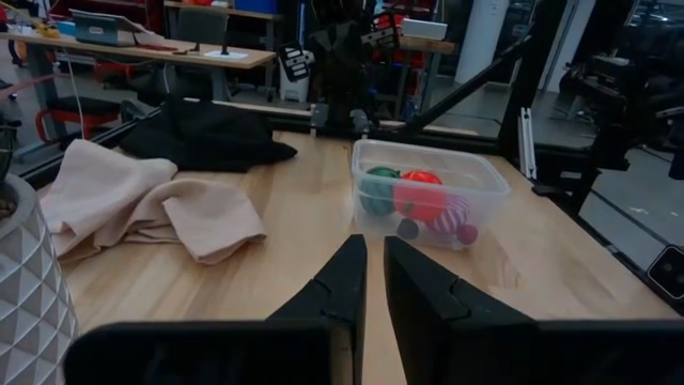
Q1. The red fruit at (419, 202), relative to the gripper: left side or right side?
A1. Right.

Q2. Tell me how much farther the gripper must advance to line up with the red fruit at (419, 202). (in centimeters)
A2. 25.3 cm.

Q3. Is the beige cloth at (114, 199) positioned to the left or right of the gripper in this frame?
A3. Left.

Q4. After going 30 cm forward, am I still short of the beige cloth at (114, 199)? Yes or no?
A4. No.

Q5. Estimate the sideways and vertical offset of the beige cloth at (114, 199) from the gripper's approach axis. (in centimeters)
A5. 24.0 cm left, 6.5 cm down.

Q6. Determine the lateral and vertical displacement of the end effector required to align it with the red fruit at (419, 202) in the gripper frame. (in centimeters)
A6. 7.0 cm right, 8.0 cm down.

